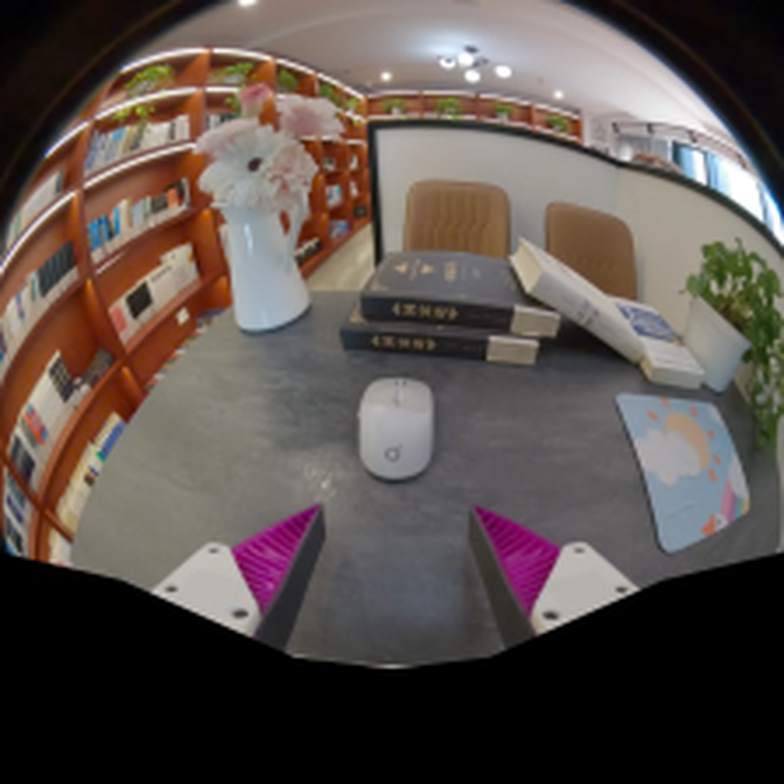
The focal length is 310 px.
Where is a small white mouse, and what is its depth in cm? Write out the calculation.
Position in the image: (397, 414)
Edges: (362, 428), (432, 428)
Span in pixels = 432 - 362 = 70 px
Real span ≈ 5.6 cm
Distance from the camera = focal length · real span / span in pixels = 310 · 5.6 / 70 = 24.8 cm
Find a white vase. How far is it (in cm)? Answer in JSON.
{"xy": [267, 288], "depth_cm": 39.4}
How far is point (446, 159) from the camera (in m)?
0.981
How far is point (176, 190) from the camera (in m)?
1.041
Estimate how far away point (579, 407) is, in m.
0.287
